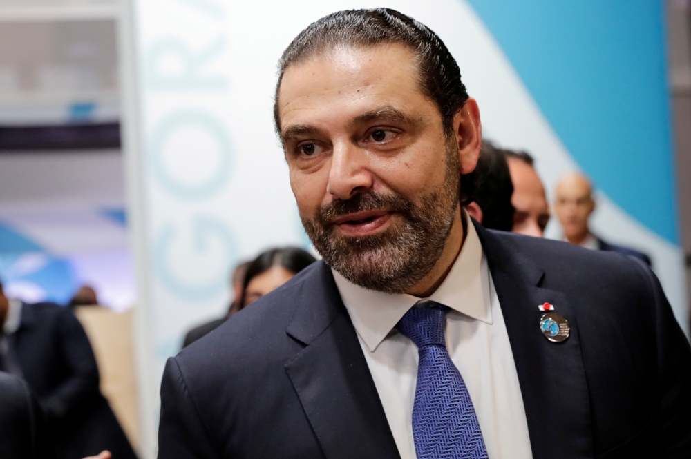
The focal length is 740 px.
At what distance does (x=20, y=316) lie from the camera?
341 centimetres

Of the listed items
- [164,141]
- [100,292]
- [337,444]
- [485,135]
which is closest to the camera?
[337,444]

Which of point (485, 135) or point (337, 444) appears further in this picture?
point (485, 135)

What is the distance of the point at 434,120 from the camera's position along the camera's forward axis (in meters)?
1.37

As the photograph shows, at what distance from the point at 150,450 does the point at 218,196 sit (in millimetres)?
934

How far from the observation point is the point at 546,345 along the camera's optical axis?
1.43m

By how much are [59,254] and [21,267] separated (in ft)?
1.72

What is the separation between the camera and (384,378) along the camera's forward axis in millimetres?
1418

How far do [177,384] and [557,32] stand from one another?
4.51 feet

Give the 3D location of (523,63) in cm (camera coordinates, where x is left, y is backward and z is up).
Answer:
(-48, -199, 44)

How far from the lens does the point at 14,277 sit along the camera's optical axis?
10148 millimetres

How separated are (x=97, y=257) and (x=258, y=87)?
8.98 m

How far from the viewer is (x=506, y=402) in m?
1.39

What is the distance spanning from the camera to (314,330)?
1.44 meters

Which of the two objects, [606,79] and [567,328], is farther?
[606,79]

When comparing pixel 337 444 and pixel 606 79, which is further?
pixel 606 79

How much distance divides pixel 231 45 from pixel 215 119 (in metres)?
0.25

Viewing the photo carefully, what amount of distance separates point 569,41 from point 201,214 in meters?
1.29

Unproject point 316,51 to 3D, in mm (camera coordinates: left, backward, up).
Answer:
(53, -1347, 323)

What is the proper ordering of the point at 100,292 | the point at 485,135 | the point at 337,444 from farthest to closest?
the point at 100,292, the point at 485,135, the point at 337,444

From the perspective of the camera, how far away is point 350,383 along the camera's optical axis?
4.48 feet

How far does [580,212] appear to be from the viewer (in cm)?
210

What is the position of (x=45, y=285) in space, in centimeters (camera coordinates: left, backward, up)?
(422, -1044, -79)
